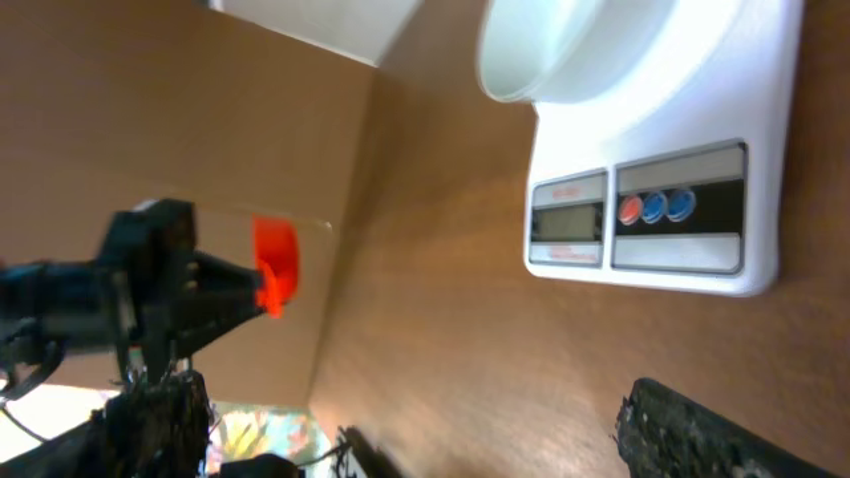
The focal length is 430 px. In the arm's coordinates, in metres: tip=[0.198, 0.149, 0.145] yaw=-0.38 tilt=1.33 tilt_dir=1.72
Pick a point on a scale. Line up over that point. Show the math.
Scale: at (656, 170)
Where the gripper would land: (816, 442)
Error right in the image ~ -0.006 m
Error up in the image ~ 0.122 m
Image right, in the arm's axes = (cos(yaw), sin(yaw)) = (cos(-0.38), sin(-0.38)) = (0.929, -0.371)
Image up, in the arm's axes = (-sin(yaw), cos(yaw)) = (0.371, 0.929)
Move = error right * image right + error up * image up = -0.006 * (0.929, -0.371) + 0.122 * (0.371, 0.929) = (0.040, 0.116) m
New position = tip + move = (0.198, 0.149) + (0.040, 0.116) = (0.238, 0.265) m
Distance to move = sqrt(0.040**2 + 0.116**2) = 0.123 m
Lined up already (within 0.02 m)? 0.123 >= 0.02, so no
